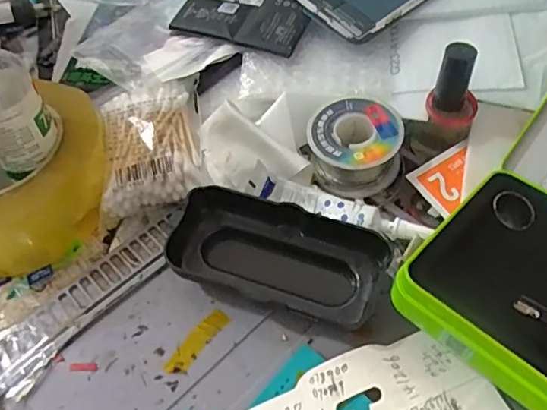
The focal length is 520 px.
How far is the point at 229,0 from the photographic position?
0.364 m

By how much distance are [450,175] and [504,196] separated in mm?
38

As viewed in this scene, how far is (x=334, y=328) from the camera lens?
0.865ft

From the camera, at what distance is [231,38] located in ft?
1.134

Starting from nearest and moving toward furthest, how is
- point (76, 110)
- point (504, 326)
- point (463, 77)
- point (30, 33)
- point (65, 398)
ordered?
point (504, 326) < point (65, 398) < point (463, 77) < point (76, 110) < point (30, 33)

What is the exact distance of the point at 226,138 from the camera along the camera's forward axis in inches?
12.15

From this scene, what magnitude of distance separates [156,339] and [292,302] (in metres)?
0.070

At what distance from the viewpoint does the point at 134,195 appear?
11.92 inches

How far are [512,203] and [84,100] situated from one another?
247mm

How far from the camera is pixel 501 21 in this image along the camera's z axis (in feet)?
1.088

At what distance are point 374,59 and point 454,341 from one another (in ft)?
0.605

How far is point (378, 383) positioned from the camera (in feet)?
0.794

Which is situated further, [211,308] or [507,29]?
[507,29]

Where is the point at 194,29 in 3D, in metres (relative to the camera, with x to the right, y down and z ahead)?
(-0.054, -0.121, 0.356)

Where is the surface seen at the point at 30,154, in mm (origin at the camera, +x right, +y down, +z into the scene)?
(-132, -28, 285)

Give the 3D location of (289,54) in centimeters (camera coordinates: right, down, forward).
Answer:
(1.0, -9.7, 33.1)

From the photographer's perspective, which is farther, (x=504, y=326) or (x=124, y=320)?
(x=124, y=320)

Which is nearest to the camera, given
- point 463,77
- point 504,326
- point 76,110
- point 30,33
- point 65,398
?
point 504,326

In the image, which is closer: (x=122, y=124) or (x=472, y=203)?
(x=472, y=203)

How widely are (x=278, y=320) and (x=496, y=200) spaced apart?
127 millimetres

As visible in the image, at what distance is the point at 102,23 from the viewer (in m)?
0.386

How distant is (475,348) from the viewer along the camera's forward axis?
211mm

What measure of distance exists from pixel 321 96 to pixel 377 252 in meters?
0.103
